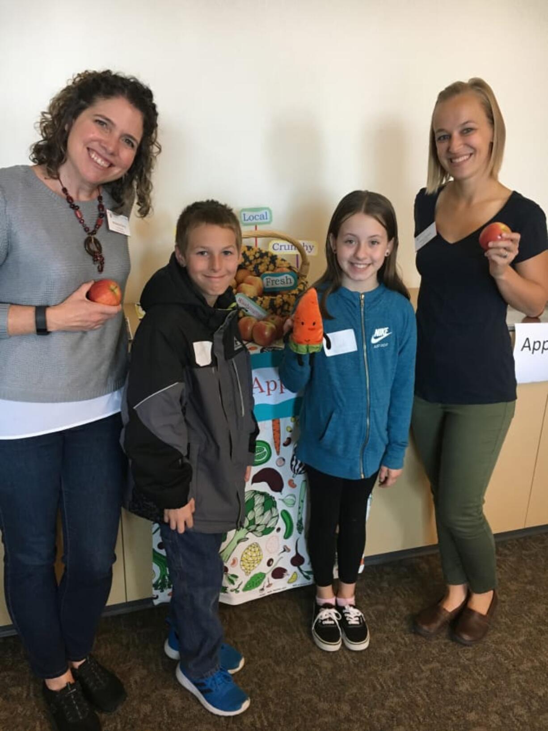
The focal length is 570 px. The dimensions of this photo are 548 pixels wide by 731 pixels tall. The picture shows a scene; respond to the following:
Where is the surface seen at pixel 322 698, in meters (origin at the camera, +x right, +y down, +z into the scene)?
(0.13, 0.88, 1.51)

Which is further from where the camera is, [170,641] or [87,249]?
[170,641]

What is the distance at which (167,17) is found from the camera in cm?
179

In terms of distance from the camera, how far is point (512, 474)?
6.62 ft

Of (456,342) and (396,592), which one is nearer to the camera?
(456,342)

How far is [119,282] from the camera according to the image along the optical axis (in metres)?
1.26

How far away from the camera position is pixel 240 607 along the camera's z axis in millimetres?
1837

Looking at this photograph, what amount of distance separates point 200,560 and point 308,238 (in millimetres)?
1301

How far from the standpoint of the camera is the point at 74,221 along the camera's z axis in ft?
3.78

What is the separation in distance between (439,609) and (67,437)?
1251 mm

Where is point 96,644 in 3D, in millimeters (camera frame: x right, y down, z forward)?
(-519, 817, 1671)

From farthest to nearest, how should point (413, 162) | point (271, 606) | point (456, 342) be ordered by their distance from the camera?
point (413, 162) > point (271, 606) > point (456, 342)

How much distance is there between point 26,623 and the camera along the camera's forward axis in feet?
4.21

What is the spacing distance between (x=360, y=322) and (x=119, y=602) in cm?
112

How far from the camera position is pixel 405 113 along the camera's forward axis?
216 cm

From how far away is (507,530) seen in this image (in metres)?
2.15

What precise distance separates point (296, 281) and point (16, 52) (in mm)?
1062

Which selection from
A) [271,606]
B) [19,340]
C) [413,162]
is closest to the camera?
[19,340]

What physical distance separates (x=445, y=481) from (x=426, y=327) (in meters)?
0.45

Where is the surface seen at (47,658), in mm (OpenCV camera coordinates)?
(-528, 682, 1326)

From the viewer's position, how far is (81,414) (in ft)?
3.94

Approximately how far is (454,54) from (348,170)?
0.59m

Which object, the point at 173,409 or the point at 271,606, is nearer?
the point at 173,409
